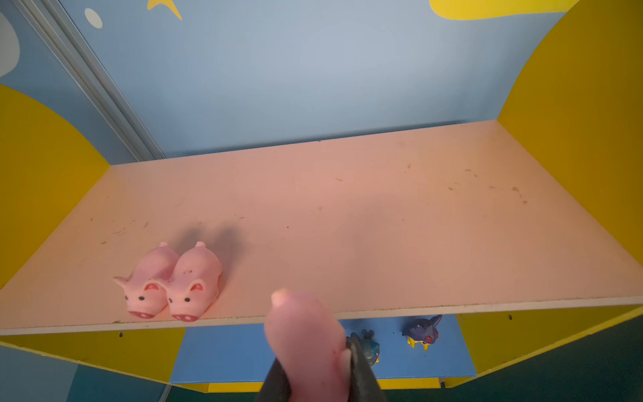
Depth difference? the point at (424, 124) vs. the small pink soft-plastic pig near (305, 344). In mm, please. Answer in JSON.
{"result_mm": 273}
Depth difference? the point at (410, 91) vs. the point at (212, 167). In mm, please. Answer in JSON.
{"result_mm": 60}
Depth difference? the point at (132, 227) vs. the point at (150, 275). In mm, please. Answer in JSON.
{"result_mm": 65}
Depth difference? the point at (177, 356) vs. the point at (515, 335). In mm, please. Answer in JSON.
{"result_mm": 136}
Could you work out the distance between the point at (132, 227) and the small pink soft-plastic pig near (305, 344) (mm)? Answer in JSON.
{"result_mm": 227}
